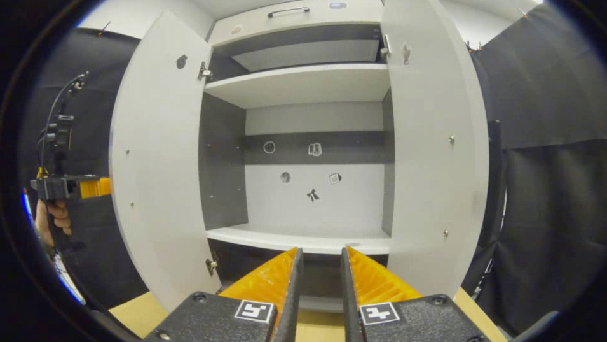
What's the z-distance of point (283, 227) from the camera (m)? 0.688 m.
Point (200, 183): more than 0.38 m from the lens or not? Yep.
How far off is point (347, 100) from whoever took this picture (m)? 0.592 m.
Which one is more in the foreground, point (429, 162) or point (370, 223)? Point (429, 162).
